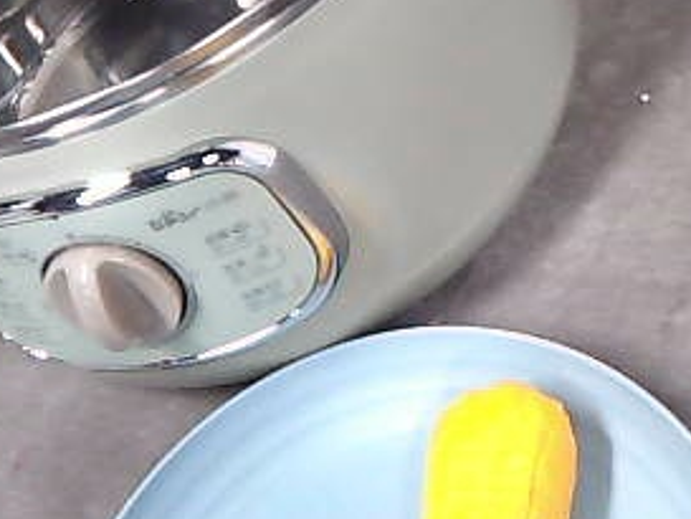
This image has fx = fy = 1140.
Input: point column 601, row 74 vs point column 446, row 163, which is further away
Output: point column 601, row 74
Input: Is the camera more than 20 cm away from point column 34, row 175?
Output: yes
Input: What's the z-distance of point column 502, row 383 from the camera in centimetres? Just the number.
Output: 31.9
Input: Give the depth of point column 646, row 500 relative to the camera. Measure in centimetres. Just the number.
Output: 31.0
Input: what depth is point column 140, row 84 at
Measure in centimetres. Just the number.
Output: 29.1
Input: Please report the distance between the lens and point column 302, row 241. Measure in centimetres. Just the number.
Output: 32.0
